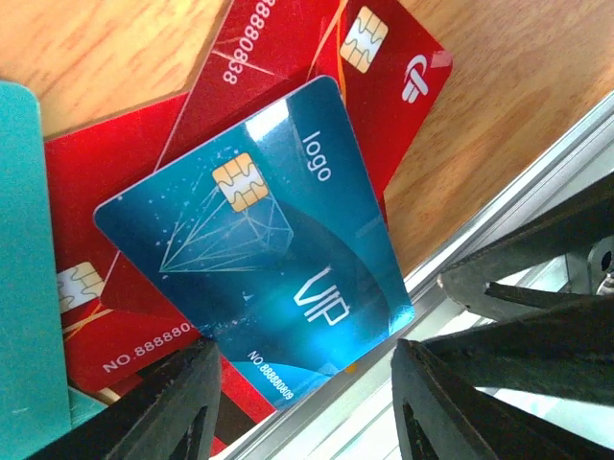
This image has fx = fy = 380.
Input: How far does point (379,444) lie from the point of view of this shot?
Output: approximately 153 mm
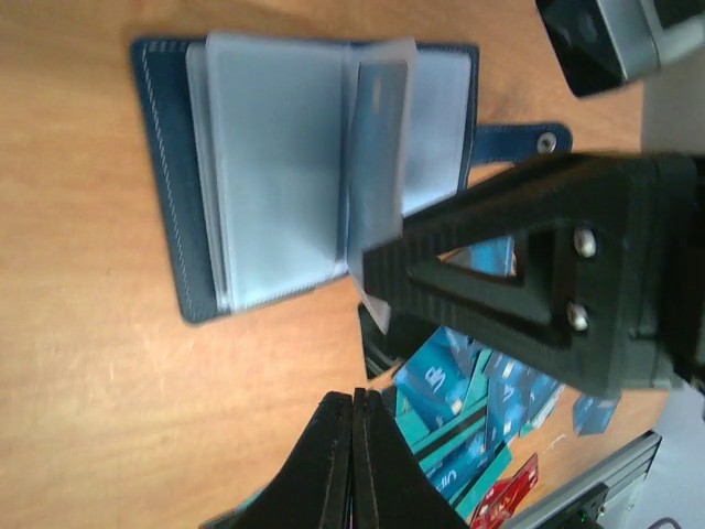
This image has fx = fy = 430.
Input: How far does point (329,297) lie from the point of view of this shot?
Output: approximately 212 mm
